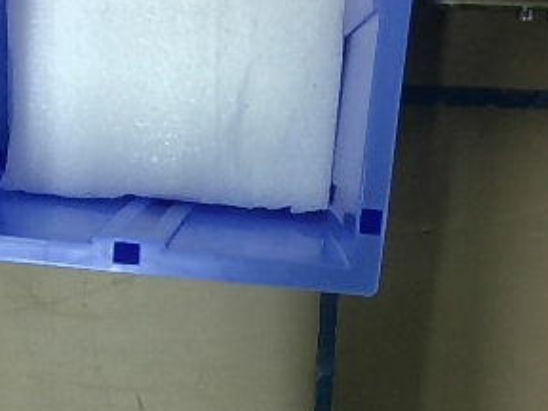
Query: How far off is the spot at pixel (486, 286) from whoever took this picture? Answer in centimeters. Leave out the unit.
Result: 49.8
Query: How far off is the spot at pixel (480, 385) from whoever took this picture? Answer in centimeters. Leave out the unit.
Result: 50.5
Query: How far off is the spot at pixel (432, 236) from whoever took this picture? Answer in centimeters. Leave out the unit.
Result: 49.5
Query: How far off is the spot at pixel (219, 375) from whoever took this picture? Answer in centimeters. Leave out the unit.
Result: 50.0
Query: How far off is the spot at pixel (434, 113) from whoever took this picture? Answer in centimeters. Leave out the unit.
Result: 48.7
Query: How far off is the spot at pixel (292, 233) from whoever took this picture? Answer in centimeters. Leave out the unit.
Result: 41.8
